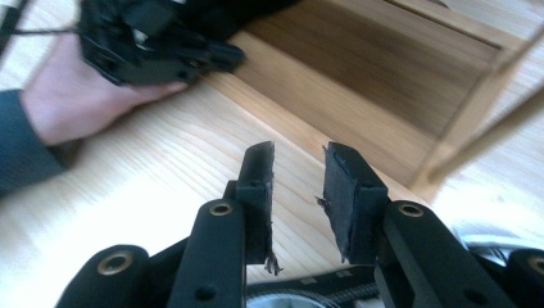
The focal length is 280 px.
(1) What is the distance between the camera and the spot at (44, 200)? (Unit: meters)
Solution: approx. 0.259 meters
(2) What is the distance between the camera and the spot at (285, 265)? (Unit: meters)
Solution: approx. 0.219 meters
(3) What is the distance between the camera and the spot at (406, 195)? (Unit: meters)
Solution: approx. 0.225 meters
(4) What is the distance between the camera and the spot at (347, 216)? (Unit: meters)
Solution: approx. 0.082 meters
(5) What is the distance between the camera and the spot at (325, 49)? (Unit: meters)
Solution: approx. 0.300 meters
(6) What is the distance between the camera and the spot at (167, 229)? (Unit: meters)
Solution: approx. 0.238 meters
